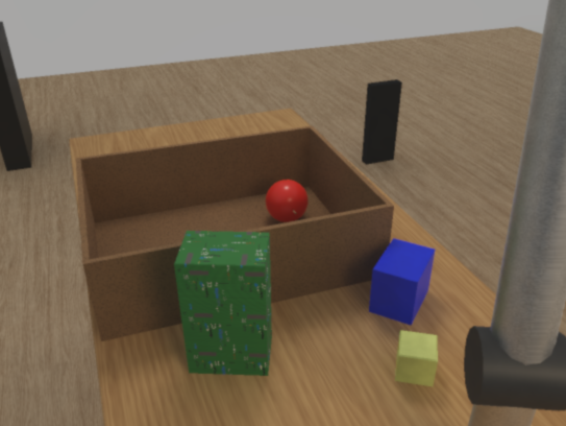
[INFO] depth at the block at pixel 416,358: 0.615 meters
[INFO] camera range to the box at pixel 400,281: 0.695 meters
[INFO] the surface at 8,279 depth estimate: 2.323 meters
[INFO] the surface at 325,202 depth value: 0.972 meters
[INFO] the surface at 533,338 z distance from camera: 0.396 meters
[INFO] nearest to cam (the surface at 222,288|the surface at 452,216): the surface at 222,288
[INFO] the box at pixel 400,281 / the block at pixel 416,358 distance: 0.111 meters
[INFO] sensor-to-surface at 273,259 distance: 0.725 meters
